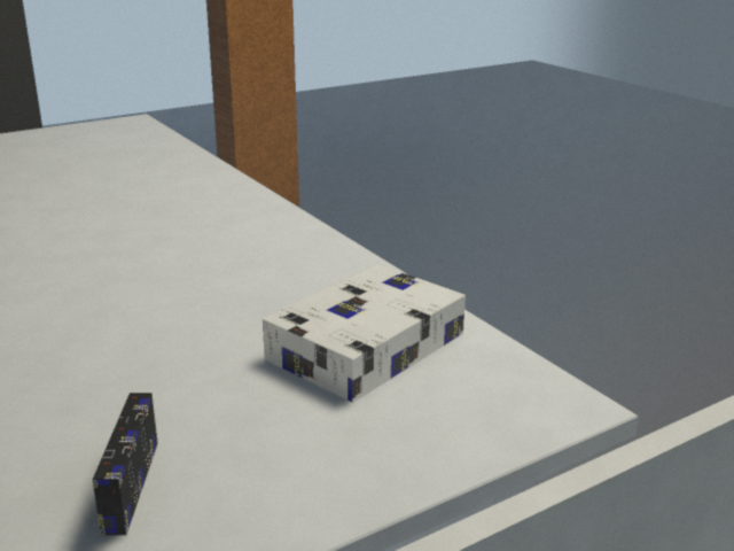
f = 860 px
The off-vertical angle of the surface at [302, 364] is 0 degrees.
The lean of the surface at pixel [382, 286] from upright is 90 degrees.
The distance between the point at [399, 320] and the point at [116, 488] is 41.7 centimetres.
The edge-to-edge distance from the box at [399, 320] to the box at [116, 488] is 19.8 centimetres.
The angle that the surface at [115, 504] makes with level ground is 90 degrees.
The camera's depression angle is 25 degrees.
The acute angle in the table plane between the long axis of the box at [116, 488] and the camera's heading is 1 degree.
